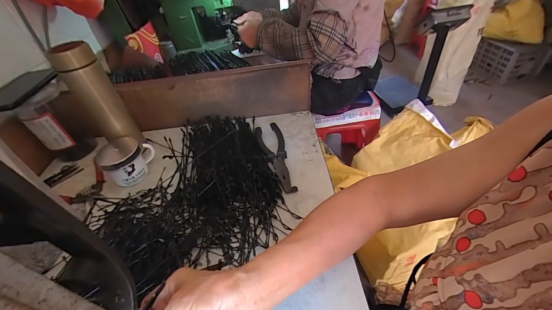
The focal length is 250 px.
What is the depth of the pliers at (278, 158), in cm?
47.6
